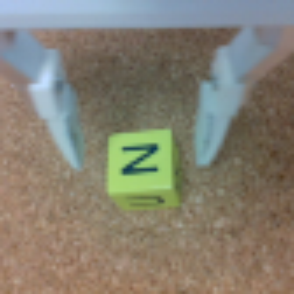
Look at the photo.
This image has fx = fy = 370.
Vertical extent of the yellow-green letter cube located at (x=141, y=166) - 0.04 metres
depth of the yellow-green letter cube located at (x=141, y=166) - 0.19 metres
